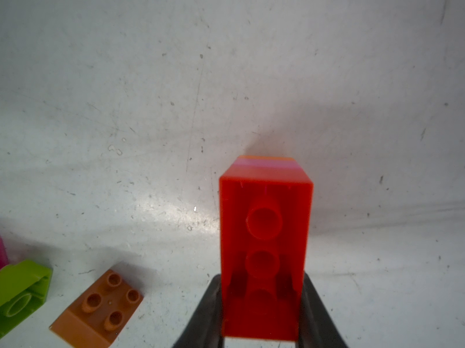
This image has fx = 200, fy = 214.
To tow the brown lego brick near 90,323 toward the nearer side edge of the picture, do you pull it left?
yes

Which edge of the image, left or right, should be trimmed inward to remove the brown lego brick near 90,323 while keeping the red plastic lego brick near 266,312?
left

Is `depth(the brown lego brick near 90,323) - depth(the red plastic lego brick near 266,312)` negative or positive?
positive

